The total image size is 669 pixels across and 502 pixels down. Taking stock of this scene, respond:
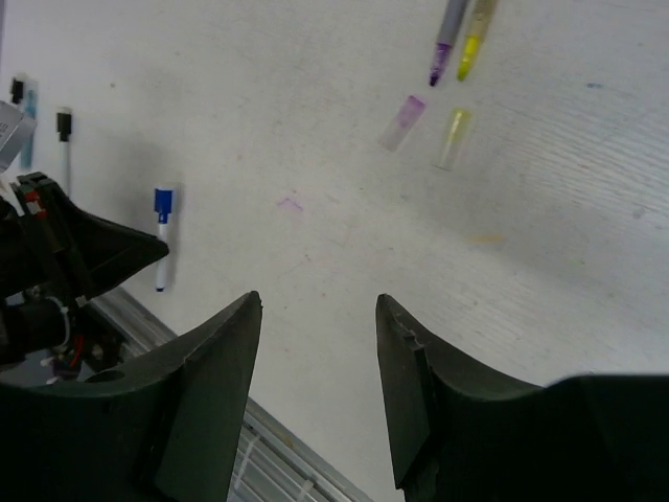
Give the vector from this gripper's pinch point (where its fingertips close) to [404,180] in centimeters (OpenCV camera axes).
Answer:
(5.6, -7.2, 14.5)

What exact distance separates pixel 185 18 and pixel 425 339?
1.333 feet

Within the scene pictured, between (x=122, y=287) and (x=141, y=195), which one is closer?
(x=141, y=195)

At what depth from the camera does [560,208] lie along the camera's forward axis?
248 mm

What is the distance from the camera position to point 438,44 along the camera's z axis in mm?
265

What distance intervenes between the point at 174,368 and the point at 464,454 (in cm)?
5.5

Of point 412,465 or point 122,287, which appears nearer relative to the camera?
point 412,465

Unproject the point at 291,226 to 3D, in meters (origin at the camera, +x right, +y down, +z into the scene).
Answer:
(-0.037, -0.026, 0.348)

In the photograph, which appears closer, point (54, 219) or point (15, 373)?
point (54, 219)

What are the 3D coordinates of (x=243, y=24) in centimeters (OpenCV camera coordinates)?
(-7.9, -20.0, 35.0)

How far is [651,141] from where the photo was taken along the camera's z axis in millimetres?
223

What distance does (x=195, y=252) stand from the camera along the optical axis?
0.408m

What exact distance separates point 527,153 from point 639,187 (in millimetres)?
63

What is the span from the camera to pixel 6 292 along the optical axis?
0.303m

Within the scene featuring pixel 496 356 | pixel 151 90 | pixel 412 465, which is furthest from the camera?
pixel 151 90

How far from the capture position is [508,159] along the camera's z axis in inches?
10.22

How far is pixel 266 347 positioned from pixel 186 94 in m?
0.253

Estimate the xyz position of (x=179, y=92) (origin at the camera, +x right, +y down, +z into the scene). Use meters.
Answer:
(-0.151, -0.160, 0.396)

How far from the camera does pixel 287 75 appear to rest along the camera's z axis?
0.333 m

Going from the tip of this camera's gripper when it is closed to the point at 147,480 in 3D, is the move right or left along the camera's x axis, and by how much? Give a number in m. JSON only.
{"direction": "left", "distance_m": 0.025}

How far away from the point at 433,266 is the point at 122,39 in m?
0.402

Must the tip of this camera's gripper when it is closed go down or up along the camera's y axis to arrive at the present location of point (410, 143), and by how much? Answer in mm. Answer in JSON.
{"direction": "up", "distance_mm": 97}

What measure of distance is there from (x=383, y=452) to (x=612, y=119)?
28.0 cm

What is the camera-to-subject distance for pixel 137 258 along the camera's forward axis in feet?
1.231

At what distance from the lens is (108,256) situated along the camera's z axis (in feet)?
1.160

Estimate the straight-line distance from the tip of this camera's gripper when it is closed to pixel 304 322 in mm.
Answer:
207

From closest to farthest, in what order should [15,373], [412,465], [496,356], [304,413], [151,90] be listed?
[412,465] < [496,356] < [304,413] < [151,90] < [15,373]
